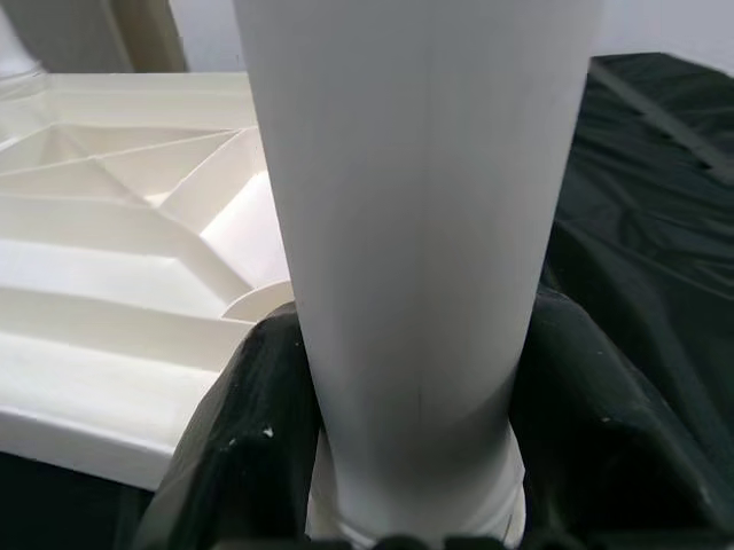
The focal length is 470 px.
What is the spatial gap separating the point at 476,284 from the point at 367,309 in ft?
0.04

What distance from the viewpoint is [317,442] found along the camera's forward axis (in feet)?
0.24

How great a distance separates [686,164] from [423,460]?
37.0cm

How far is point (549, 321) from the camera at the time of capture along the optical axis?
65mm

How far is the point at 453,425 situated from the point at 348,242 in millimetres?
32

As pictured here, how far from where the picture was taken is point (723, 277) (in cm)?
22.2

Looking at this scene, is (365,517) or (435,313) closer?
(435,313)

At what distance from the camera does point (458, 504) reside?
0.08 m

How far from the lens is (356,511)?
0.261 feet

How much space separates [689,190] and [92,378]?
353mm

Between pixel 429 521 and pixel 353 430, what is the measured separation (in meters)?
0.02

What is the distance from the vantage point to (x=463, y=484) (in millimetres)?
74

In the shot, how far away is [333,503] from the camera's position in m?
0.08

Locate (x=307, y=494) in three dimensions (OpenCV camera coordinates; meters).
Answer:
(-0.009, 0.034, 0.069)

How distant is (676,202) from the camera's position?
291 millimetres

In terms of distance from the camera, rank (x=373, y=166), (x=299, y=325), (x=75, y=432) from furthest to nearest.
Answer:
(x=75, y=432)
(x=299, y=325)
(x=373, y=166)

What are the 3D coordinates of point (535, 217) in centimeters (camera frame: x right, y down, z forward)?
(1.9, -0.6, 5.3)

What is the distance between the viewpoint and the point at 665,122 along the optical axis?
0.41 metres

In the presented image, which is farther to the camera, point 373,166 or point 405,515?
point 405,515

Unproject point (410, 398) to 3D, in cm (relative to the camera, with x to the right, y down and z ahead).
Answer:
(0.6, 1.7, 6.1)

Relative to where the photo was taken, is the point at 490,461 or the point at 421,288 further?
the point at 490,461

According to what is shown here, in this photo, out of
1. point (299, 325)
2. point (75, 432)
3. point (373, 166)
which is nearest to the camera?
point (373, 166)
